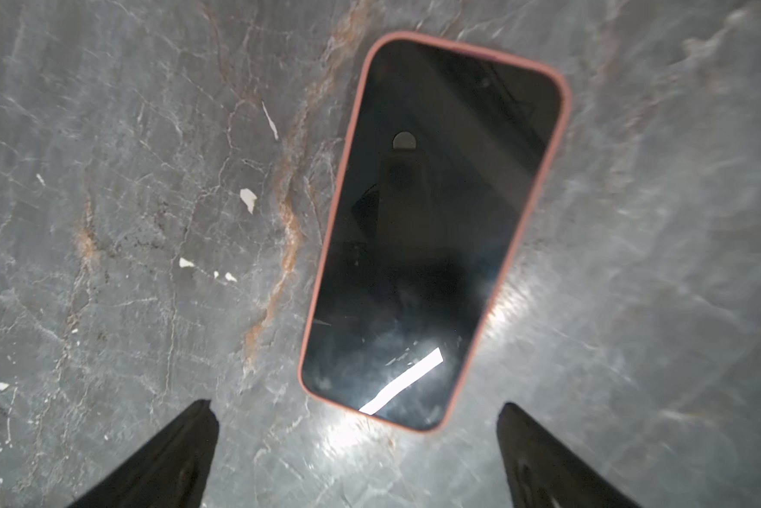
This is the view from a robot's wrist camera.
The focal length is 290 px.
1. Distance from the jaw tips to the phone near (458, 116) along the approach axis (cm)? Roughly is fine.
6
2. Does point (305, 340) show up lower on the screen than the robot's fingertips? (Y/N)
N
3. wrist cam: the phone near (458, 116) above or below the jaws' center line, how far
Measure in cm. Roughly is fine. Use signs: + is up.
+8
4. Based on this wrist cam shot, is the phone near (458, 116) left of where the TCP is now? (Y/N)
N
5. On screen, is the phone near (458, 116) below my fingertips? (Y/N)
N
